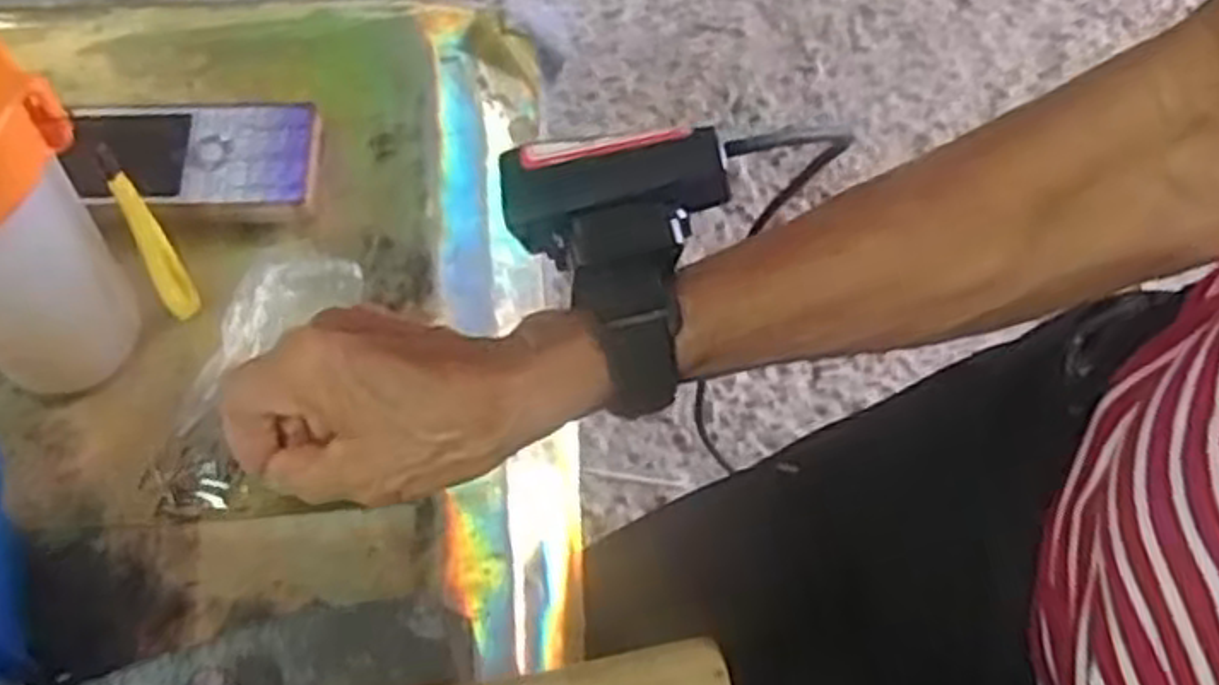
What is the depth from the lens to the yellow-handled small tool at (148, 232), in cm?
40.1
